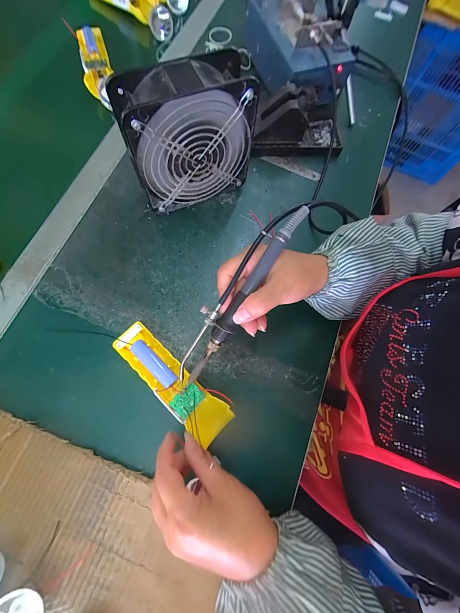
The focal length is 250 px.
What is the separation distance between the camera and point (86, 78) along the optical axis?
16.26 inches

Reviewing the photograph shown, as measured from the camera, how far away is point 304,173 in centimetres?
41.0

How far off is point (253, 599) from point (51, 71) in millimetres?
1234

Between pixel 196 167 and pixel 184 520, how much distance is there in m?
0.356

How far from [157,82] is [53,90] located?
896 mm

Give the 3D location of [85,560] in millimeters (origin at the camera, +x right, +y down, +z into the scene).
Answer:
(-142, 250, 245)

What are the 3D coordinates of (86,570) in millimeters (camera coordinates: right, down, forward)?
(-140, 258, 244)

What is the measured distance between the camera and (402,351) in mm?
227

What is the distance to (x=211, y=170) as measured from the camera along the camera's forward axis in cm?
32.8

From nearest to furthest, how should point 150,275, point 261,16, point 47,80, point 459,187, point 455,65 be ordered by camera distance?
point 150,275
point 261,16
point 47,80
point 455,65
point 459,187

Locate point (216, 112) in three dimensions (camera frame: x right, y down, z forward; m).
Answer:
(-0.014, -0.201, 0.259)

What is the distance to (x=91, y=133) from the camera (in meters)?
0.942

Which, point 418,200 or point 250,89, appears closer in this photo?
point 250,89

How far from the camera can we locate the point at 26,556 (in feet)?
0.799

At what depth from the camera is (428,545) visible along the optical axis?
16.5 cm

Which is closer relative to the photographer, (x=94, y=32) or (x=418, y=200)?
(x=94, y=32)

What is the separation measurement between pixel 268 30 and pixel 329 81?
0.137 meters

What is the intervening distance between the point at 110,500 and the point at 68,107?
3.798ft

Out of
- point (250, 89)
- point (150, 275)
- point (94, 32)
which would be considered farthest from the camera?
point (94, 32)

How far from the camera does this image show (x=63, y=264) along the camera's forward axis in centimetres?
33.6

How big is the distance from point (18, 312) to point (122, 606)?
1.095 ft

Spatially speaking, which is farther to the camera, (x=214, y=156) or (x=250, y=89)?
(x=214, y=156)

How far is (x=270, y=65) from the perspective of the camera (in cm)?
42.5
